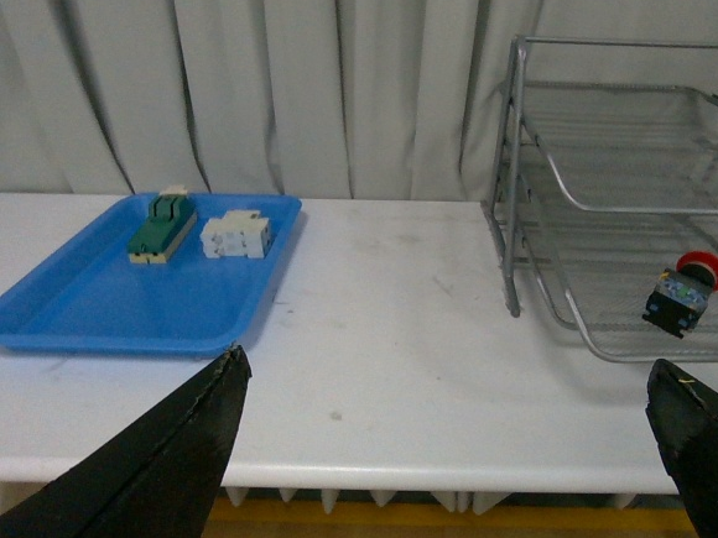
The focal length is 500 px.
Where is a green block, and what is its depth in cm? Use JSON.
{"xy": [157, 229], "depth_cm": 63.1}
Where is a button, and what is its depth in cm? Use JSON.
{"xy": [682, 292], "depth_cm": 37.4}
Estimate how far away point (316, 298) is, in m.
0.560
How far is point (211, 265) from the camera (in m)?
0.613
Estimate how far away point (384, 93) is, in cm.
67.8
